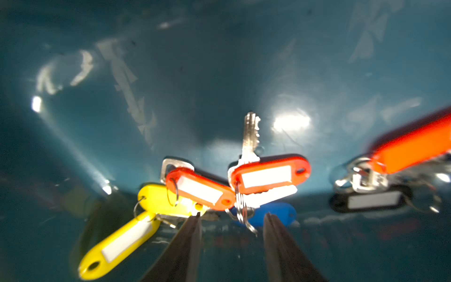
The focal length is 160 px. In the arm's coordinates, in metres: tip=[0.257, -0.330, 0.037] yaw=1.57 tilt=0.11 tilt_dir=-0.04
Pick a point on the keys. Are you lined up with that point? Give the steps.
Keys: at (251, 136)
Spot straight below the gripper: (227, 192)
Gap right in the picture: about 0.015 m
Gap up in the picture: about 0.042 m
Picture right, in the arm's axes = (cos(yaw), sin(yaw)) = (cos(1.57), sin(1.57)) = (0.001, 1.000)
Picture up, in the arm's axes = (-sin(yaw), cos(yaw)) = (-1.000, 0.001)
Move = gap right * picture right + gap up * picture up = 0.015 * (0.001, 1.000) + 0.042 * (-1.000, 0.001) = (-0.042, 0.015) m
Goal = tip + move = (0.257, -0.330) + (-0.042, 0.015) = (0.215, -0.315) m
Length of the move = sqrt((-0.042)^2 + 0.015^2) = 0.045 m
Lined up (within 0.02 m)? 0.045 >= 0.02, so no
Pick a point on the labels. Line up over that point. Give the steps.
Labels: at (266, 175)
Spot straight below the gripper: (227, 192)
Gap right in the picture: about 0.027 m
Gap up in the picture: about 0.014 m
Picture right, in the arm's axes = (cos(yaw), sin(yaw)) = (cos(1.57), sin(1.57)) = (0.001, 1.000)
Picture up, in the arm's axes = (-sin(yaw), cos(yaw)) = (-1.000, 0.001)
Move = gap right * picture right + gap up * picture up = 0.027 * (0.001, 1.000) + 0.014 * (-1.000, 0.001) = (-0.014, 0.027) m
Goal = tip + move = (0.257, -0.330) + (-0.014, 0.027) = (0.243, -0.303) m
Length of the move = sqrt((-0.014)^2 + 0.027^2) = 0.030 m
Lined up to begin with (within 0.02 m)? 0.030 >= 0.02, so no
